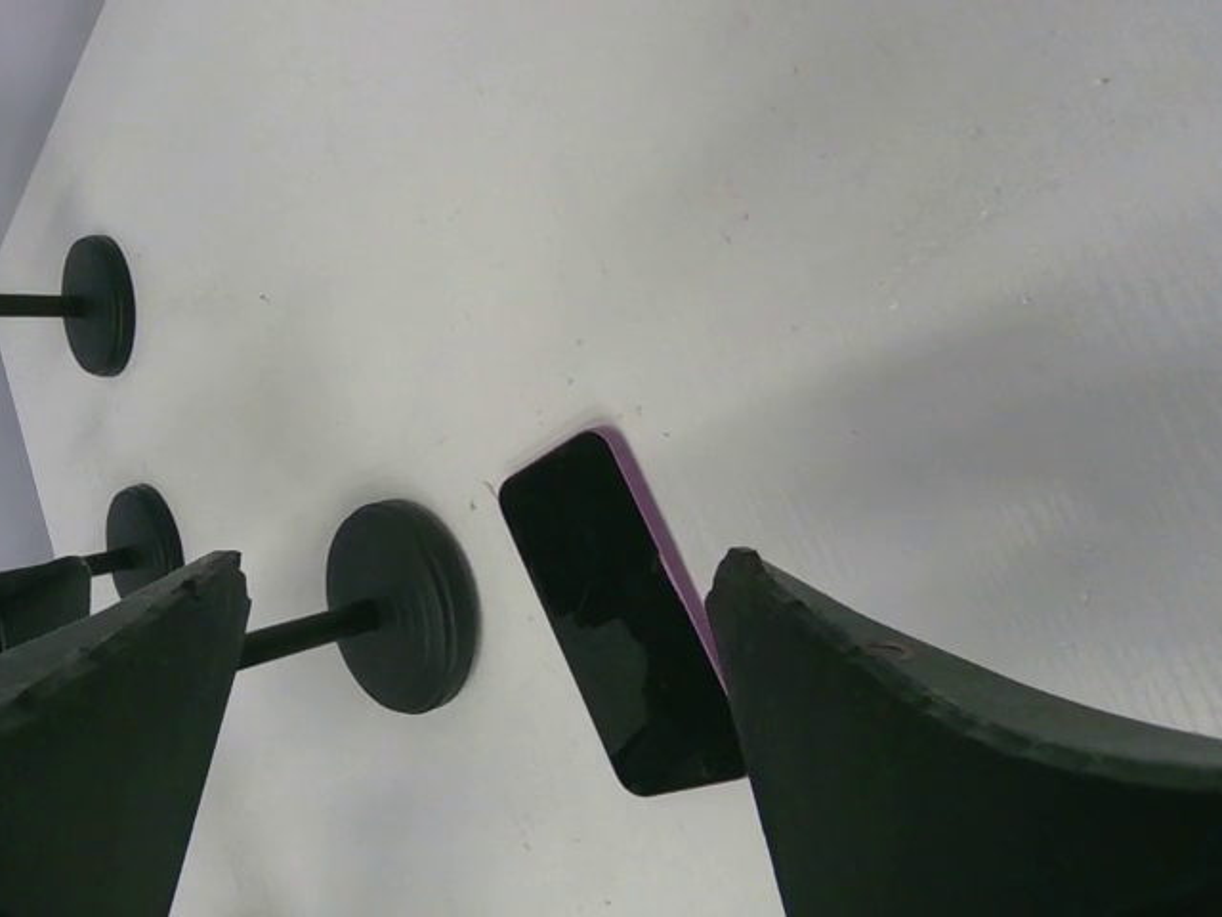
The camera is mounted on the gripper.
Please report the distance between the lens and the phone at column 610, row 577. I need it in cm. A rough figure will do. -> Around 33 centimeters.
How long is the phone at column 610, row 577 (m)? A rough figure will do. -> Around 0.14 meters.
